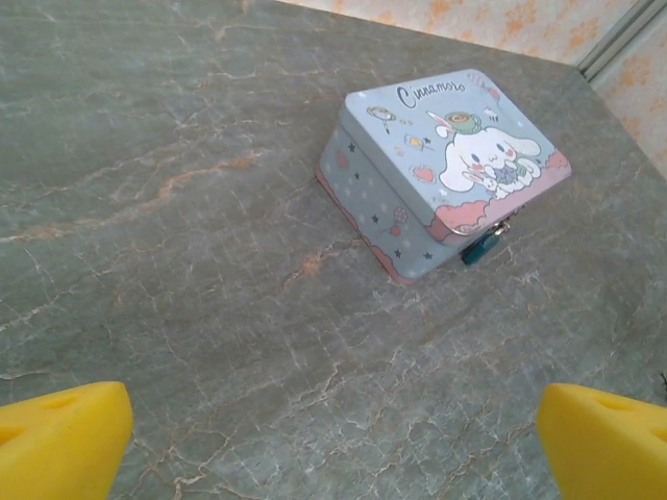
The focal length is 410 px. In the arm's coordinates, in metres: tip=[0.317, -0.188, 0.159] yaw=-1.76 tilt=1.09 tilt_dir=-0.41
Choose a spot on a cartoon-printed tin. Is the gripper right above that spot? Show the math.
Cartoon-printed tin: at (431, 158)
Going straight down, the gripper lands at: (228, 472)
Offset right in the picture ≈ 0.101 m
Offset up in the picture ≈ 0.185 m
Picture right, in the arm's axes = (cos(yaw), sin(yaw)) = (cos(-1.76), sin(-1.76)) = (-0.188, -0.982)
Picture up, in the arm's axes = (-sin(yaw), cos(yaw)) = (0.982, -0.188)
Move = offset right · picture right + offset up · picture up = 0.101 · (-0.188, -0.982) + 0.185 · (0.982, -0.188) = (0.163, -0.134) m
New position = tip + move = (0.317, -0.188) + (0.163, -0.134) = (0.480, -0.322) m
Length of the move = √(0.163² + (-0.134)²) = 0.211 m
Lined up (within 0.02 m)? 0.211 ≥ 0.02, so no
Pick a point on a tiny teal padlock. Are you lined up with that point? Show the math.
Tiny teal padlock: at (471, 255)
Going straight down, the gripper lands at: (228, 472)
Offset right in the picture ≈ 0.175 m
Offset up in the picture ≈ 0.163 m
Picture right, in the arm's axes = (cos(yaw), sin(yaw)) = (cos(-1.76), sin(-1.76)) = (-0.188, -0.982)
Picture up, in the arm's axes = (-sin(yaw), cos(yaw)) = (0.982, -0.188)
Move = offset right · picture right + offset up · picture up = 0.175 · (-0.188, -0.982) + 0.163 · (0.982, -0.188) = (0.127, -0.202) m
New position = tip + move = (0.317, -0.188) + (0.127, -0.202) = (0.444, -0.390) m
Length of the move = √(0.127² + (-0.202)²) = 0.239 m
Lined up (within 0.02 m)? 0.239 ≥ 0.02, so no
